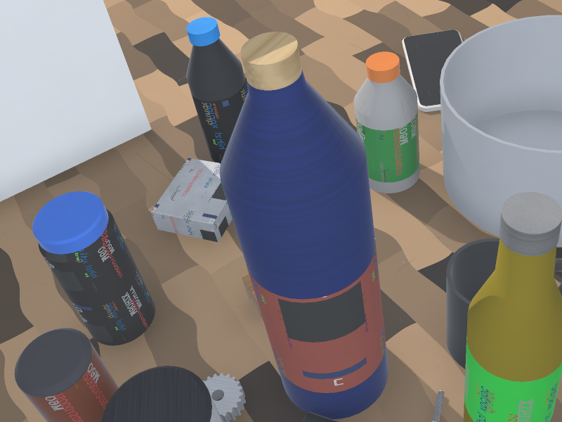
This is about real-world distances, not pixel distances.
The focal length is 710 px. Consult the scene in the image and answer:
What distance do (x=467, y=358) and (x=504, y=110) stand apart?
383 mm

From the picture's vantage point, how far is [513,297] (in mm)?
396

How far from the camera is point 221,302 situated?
2.151 feet

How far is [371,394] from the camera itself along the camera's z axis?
1.804 feet

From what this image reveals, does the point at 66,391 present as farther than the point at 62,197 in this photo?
No

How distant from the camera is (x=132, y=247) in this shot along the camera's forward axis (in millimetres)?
724

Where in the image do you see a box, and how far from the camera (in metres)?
(194,202), 0.714 metres

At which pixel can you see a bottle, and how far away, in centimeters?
[307, 233], 40.5 centimeters

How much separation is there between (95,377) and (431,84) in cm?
51.9

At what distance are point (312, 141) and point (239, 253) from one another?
0.325 metres

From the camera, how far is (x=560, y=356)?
0.422m

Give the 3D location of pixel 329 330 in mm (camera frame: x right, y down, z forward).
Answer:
(32, 79, 472)

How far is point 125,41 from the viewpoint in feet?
3.327

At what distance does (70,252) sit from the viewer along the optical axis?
549mm

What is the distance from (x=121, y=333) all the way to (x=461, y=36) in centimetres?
55.6

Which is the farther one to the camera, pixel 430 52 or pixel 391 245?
pixel 430 52

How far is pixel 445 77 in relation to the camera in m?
0.659

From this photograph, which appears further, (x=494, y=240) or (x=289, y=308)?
(x=494, y=240)

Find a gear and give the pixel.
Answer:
(228, 395)

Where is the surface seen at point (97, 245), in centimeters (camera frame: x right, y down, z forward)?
(-14.3, 2.7, 55.7)
